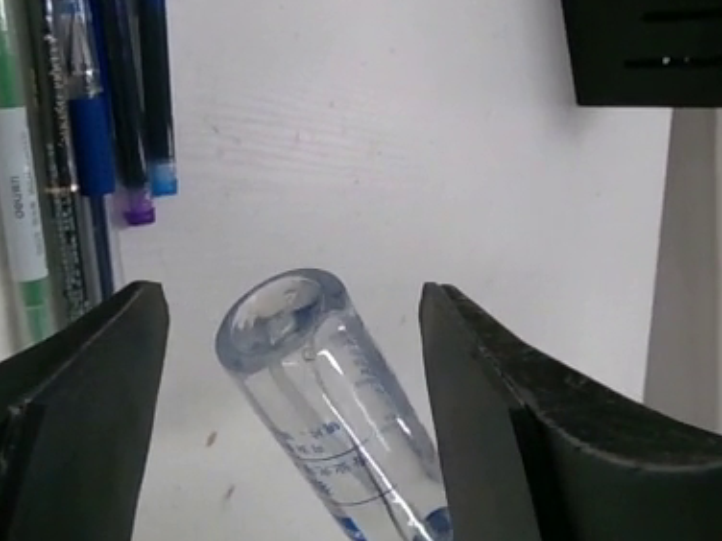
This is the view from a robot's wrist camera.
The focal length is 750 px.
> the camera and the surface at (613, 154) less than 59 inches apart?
Yes.
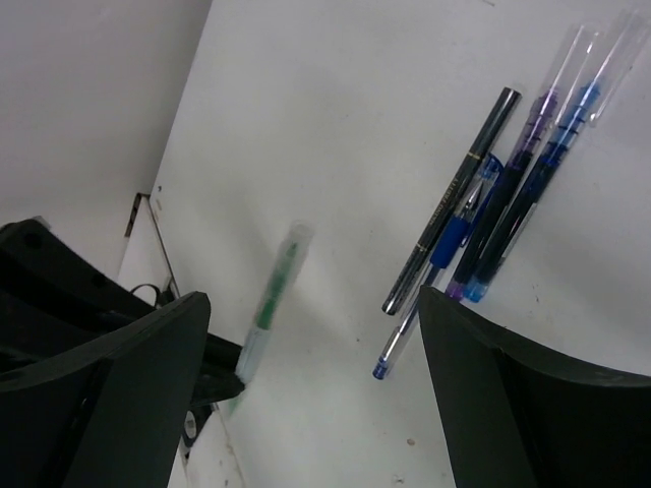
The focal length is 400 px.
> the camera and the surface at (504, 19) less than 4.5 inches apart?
No.
